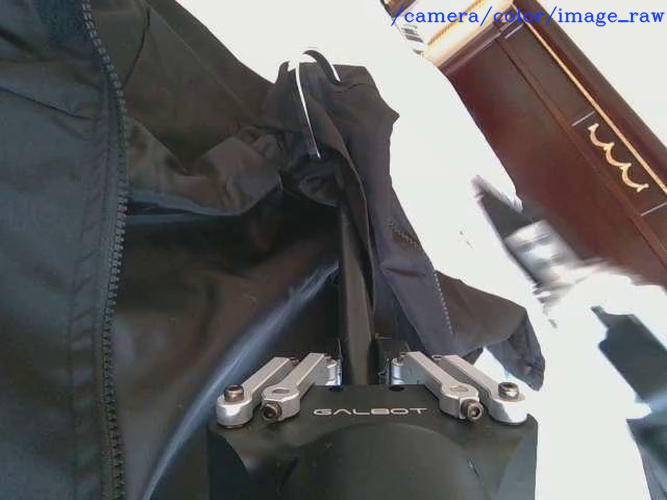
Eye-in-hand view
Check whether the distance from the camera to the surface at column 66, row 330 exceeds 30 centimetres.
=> nope
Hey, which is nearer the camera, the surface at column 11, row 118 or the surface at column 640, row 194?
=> the surface at column 11, row 118
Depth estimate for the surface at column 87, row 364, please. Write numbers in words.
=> seventeen centimetres
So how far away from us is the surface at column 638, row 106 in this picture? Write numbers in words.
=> one hundred sixty-nine centimetres
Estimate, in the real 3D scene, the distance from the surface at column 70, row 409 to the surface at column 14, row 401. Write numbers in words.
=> two centimetres
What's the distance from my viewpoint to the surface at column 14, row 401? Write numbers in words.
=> fourteen centimetres
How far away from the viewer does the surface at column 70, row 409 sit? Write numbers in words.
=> sixteen centimetres
